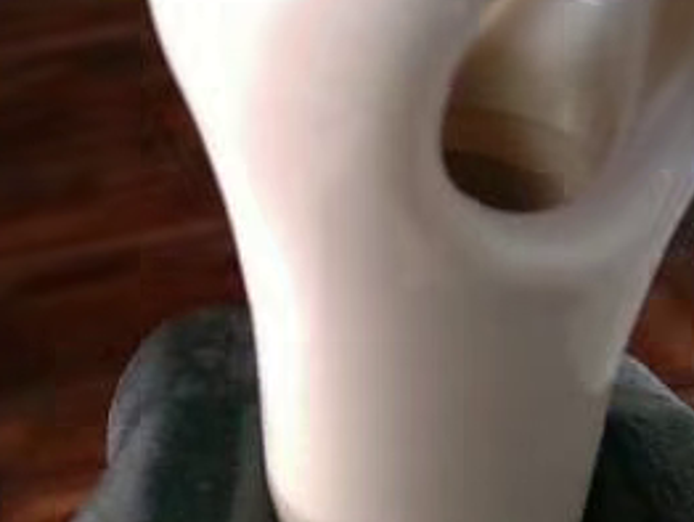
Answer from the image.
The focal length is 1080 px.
[INFO] the point at (295,414) camera distance: 2.4 inches
[INFO] viewer distance to the point at (260,247): 2.3 inches
[INFO] depth at the point at (385,518): 2.5 inches
